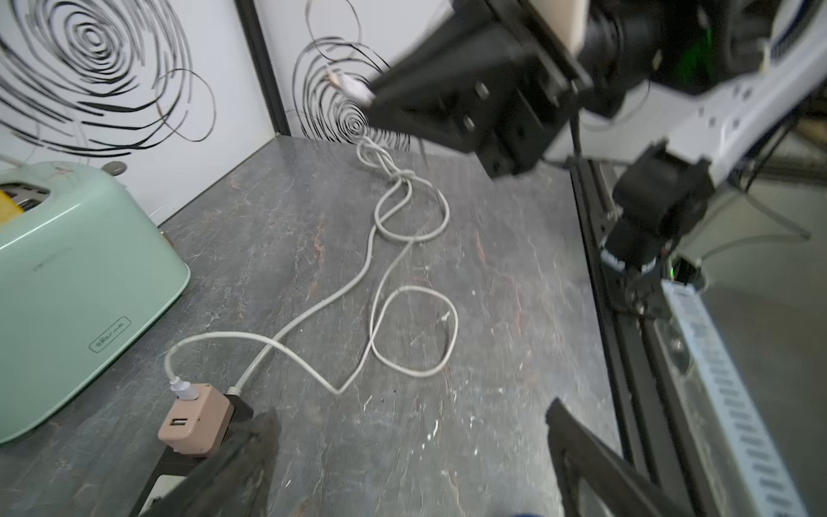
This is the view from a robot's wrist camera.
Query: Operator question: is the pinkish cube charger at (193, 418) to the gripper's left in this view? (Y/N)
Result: Y
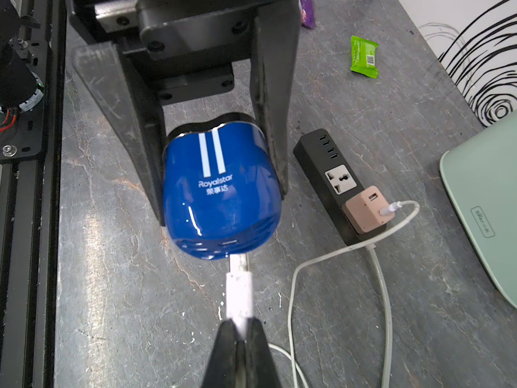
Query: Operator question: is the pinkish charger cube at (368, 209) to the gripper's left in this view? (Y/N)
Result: N
